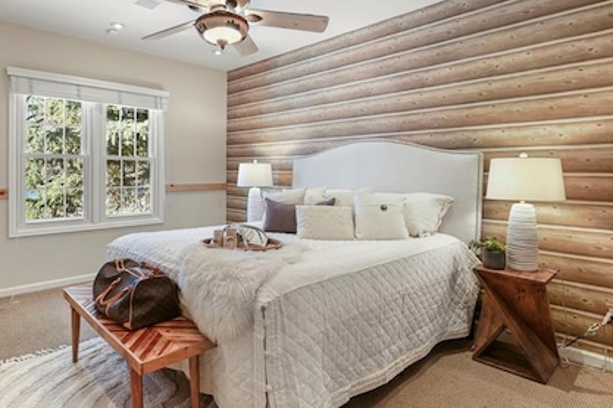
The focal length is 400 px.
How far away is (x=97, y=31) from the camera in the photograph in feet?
12.1

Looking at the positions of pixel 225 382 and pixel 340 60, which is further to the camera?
pixel 340 60

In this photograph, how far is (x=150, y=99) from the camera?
4463 millimetres

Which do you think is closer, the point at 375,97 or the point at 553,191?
the point at 553,191

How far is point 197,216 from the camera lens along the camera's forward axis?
203 inches

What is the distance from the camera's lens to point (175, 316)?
2.09 m

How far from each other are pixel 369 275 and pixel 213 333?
864 millimetres

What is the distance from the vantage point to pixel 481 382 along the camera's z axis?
2.54 m

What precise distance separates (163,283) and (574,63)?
2872 mm

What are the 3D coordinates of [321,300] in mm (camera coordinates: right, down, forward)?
(57, 441, 1931)

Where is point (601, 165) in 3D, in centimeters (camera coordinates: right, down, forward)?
(180, -26, 264)

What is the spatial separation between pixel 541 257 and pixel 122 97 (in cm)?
417

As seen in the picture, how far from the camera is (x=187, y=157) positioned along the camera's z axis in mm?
4974

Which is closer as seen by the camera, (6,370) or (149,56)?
(6,370)

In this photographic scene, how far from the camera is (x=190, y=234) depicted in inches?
109

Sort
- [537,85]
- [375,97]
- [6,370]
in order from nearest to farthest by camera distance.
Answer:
[6,370] → [537,85] → [375,97]

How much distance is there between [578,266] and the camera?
9.17 feet

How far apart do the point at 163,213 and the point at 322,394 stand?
349 centimetres

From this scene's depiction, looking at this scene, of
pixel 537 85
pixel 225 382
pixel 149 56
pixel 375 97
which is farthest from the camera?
pixel 149 56

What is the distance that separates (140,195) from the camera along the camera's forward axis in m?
4.63

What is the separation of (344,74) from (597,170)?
223 centimetres

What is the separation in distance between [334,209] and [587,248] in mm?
1603

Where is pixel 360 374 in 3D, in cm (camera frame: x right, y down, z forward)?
(26, 86, 216)
